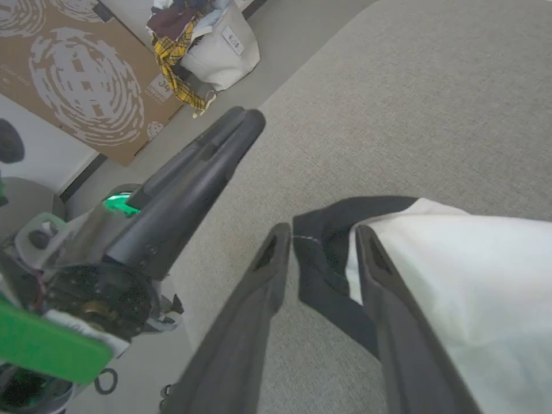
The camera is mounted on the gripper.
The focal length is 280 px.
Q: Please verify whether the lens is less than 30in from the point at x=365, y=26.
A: yes
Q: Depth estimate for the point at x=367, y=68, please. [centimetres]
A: I'd estimate 30.5cm.
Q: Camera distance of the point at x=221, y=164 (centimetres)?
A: Around 12.8cm.
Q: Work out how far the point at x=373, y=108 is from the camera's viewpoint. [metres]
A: The depth is 0.266m.
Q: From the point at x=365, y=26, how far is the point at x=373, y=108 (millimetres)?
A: Around 174mm, point to point.
